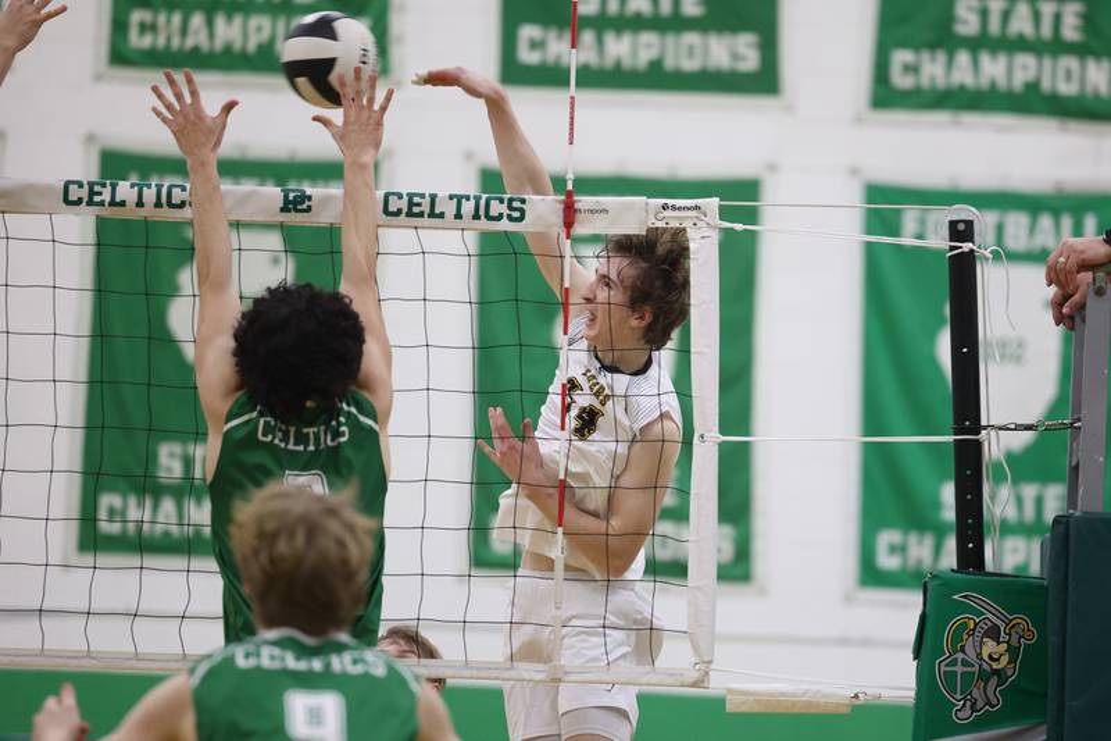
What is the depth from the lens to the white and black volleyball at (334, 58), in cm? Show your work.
Edge pixels: (279, 58), (378, 58)
Real size across the view ~ 30.4 cm
Size in pixels = 378 - 279 = 99 px
Focal length ~ 2890 px
Distance = focal length * real size / size in pixels = 2890 * 30.4 / 99 = 887.4 cm
